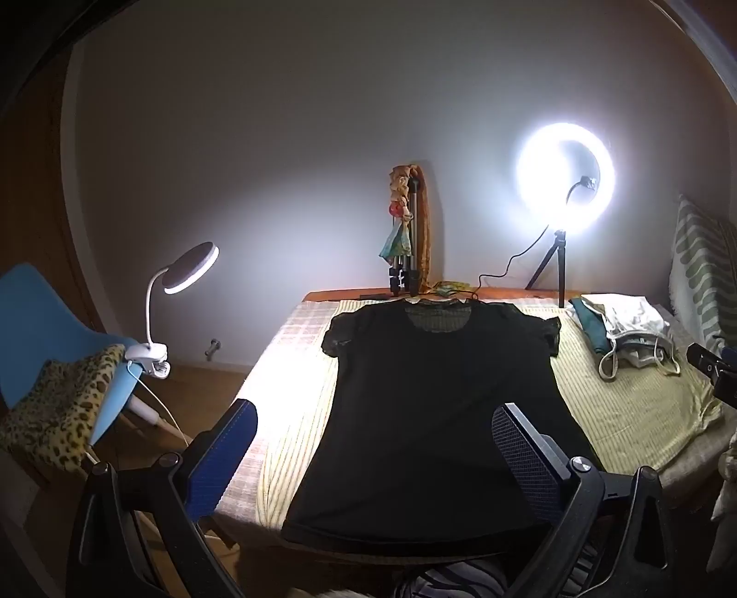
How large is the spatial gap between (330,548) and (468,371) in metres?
0.344

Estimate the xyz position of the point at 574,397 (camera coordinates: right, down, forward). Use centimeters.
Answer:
(33.6, 13.5, 36.2)

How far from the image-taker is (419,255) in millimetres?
686

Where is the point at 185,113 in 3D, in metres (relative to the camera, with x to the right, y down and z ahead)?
(-0.572, -0.628, 0.572)

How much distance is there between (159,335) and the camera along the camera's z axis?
1.080m

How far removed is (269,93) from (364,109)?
0.872 feet

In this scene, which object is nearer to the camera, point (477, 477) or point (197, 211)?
point (477, 477)

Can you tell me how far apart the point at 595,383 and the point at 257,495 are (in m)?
0.564

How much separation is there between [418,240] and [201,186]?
2.225 ft

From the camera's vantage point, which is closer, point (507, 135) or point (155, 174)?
point (507, 135)

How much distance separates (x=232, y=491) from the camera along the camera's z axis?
11.76 inches

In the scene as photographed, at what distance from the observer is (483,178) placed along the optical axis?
593 millimetres

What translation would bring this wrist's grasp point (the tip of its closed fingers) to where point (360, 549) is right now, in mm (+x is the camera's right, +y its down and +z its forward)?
(-9, 219, 101)

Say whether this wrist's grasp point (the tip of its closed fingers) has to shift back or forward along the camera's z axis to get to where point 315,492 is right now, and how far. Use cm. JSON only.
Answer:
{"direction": "forward", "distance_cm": 15.7}

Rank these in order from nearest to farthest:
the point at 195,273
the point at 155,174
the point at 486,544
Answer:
the point at 486,544, the point at 195,273, the point at 155,174

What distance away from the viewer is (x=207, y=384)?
1042mm

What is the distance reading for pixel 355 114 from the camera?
22.06 inches

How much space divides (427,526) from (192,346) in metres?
1.176

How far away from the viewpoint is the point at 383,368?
0.485m

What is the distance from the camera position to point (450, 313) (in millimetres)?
626

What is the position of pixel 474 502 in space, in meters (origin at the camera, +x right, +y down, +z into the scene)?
(0.119, 0.212, 0.255)

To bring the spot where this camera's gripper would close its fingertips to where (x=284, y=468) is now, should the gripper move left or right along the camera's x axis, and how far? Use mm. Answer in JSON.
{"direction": "left", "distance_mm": 115}

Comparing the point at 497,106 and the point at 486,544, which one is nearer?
the point at 486,544

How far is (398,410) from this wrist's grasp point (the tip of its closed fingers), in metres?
0.290

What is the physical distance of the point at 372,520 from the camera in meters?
0.254

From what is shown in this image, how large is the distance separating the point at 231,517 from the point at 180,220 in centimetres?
90.4

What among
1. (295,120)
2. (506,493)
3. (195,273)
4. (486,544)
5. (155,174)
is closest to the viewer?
(486,544)
